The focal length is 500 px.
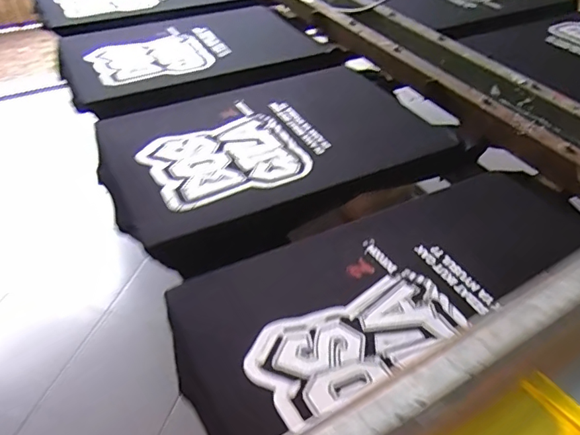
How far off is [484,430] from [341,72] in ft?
3.05

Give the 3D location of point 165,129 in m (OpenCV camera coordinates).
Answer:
(-0.244, -0.173, 0.976)

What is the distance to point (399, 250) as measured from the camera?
28.22 inches

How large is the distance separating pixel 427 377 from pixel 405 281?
23.0 centimetres

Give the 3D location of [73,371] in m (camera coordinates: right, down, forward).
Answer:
(-0.767, 0.544, 1.760)

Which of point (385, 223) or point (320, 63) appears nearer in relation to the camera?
point (385, 223)

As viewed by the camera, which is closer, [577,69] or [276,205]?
[276,205]

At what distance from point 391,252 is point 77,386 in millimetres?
1475

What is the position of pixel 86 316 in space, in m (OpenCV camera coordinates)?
(-0.762, 0.371, 1.867)

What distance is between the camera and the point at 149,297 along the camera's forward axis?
73.68 inches

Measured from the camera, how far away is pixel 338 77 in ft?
3.87

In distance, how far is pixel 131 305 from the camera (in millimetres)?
1851

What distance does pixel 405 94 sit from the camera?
1.33m

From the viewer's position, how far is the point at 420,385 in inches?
17.61

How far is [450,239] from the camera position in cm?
72.7

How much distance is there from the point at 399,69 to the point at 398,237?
0.58m

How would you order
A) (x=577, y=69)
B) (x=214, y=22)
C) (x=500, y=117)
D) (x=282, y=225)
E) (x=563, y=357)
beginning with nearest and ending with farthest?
(x=563, y=357), (x=282, y=225), (x=500, y=117), (x=577, y=69), (x=214, y=22)

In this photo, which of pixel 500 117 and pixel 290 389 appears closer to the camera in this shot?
pixel 290 389

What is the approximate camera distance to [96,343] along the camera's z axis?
1801 mm

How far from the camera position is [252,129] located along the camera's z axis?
951 mm

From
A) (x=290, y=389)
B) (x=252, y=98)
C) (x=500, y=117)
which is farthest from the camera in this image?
(x=252, y=98)

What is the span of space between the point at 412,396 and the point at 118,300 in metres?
1.60

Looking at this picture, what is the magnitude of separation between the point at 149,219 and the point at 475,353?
20.34 inches
